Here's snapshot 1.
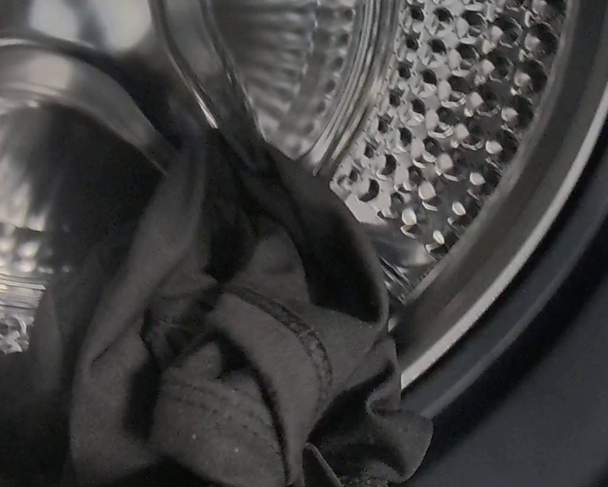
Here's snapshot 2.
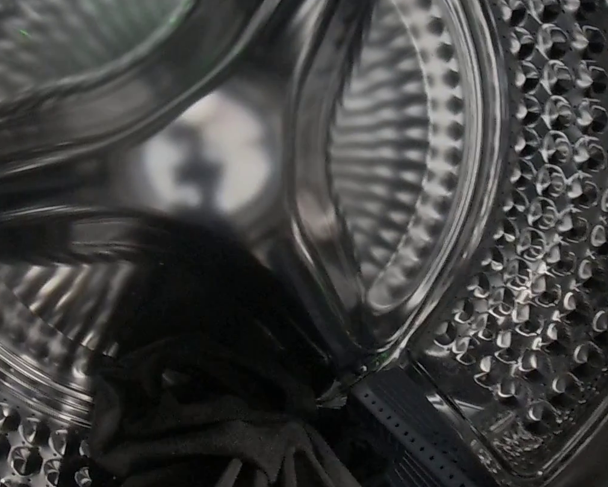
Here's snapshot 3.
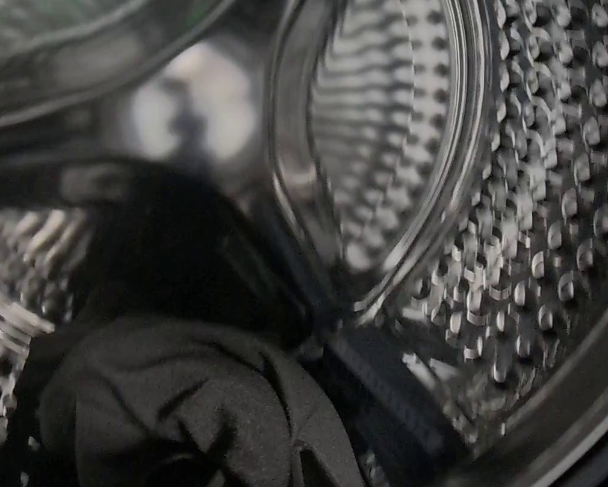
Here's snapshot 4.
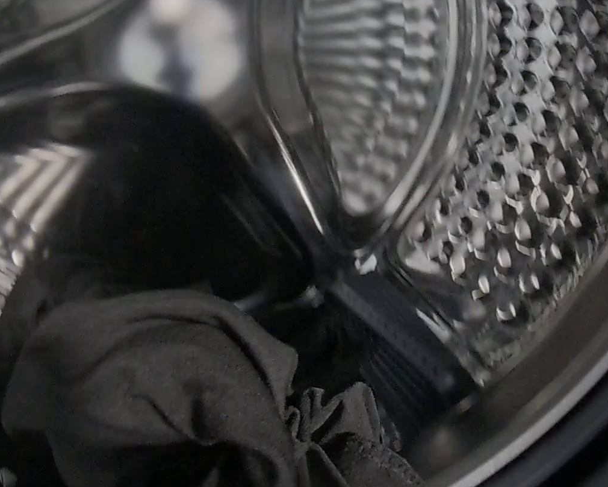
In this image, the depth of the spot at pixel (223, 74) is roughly 19.0 centimetres.
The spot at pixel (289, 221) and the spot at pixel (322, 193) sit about 4.0 centimetres from each other.
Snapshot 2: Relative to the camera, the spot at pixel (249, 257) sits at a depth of 21.1 centimetres.
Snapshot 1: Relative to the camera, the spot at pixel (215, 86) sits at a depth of 22.5 centimetres.
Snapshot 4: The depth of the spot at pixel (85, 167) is 18.7 centimetres.
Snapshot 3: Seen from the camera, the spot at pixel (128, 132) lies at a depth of 16.5 centimetres.
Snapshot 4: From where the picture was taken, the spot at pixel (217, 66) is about 18.5 centimetres away.
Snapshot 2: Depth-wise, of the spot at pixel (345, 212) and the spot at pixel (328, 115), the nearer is the spot at pixel (328, 115).
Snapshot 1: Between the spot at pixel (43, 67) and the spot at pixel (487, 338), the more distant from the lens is the spot at pixel (43, 67).
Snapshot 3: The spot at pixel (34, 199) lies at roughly 16.5 centimetres from the camera.
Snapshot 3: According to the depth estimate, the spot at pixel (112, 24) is 13.4 centimetres from the camera.
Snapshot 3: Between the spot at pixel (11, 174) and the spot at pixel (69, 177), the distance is 4.3 centimetres.
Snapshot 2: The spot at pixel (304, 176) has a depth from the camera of 20.6 centimetres.
